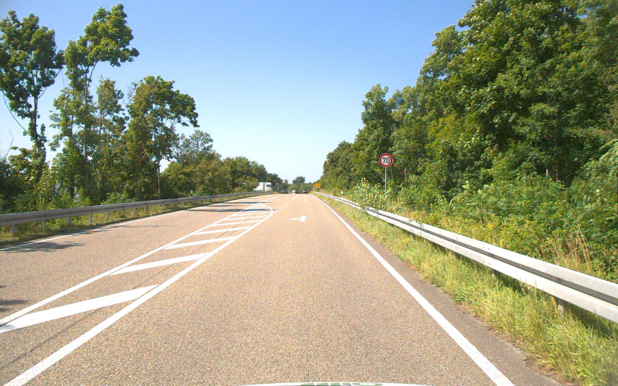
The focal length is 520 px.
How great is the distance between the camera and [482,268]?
8.00 m

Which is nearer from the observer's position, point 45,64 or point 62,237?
point 62,237

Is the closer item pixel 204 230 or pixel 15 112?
pixel 204 230

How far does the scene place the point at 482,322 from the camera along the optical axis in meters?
6.06

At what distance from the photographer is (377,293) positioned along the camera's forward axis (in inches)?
301

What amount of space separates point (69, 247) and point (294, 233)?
7.19m

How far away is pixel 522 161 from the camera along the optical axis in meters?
22.1

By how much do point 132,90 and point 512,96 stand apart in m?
32.4

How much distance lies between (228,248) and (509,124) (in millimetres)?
13225

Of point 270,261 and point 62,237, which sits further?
point 62,237

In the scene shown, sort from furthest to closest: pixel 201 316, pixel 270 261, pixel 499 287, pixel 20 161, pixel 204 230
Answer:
pixel 20 161, pixel 204 230, pixel 270 261, pixel 499 287, pixel 201 316

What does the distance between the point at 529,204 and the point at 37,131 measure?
31095mm

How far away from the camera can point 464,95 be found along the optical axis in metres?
23.2

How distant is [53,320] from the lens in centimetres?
598

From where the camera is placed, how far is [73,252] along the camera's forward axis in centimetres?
1240

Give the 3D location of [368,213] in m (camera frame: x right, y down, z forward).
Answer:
(2.44, 0.99, 23.30)

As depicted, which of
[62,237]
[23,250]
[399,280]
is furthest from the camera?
[62,237]

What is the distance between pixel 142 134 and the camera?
4407 cm

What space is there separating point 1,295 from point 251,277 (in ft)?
12.1

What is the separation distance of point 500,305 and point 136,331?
4.13 meters

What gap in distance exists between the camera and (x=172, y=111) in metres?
51.7

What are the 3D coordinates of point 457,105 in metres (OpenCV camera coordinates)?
(6.61, -3.72, 23.99)

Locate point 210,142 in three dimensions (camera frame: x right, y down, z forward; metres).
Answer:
(-15.13, -6.65, 76.14)
